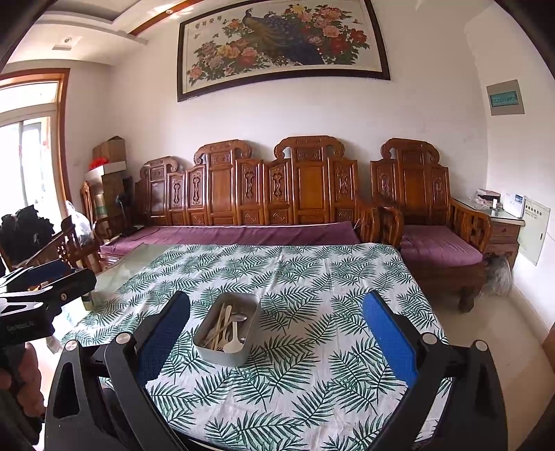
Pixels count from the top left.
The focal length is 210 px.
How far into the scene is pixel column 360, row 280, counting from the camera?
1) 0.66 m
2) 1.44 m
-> 1
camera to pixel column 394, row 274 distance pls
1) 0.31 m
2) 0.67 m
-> 2
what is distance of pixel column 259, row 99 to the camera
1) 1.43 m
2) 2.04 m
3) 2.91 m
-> 1
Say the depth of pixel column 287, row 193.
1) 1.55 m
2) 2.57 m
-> 1
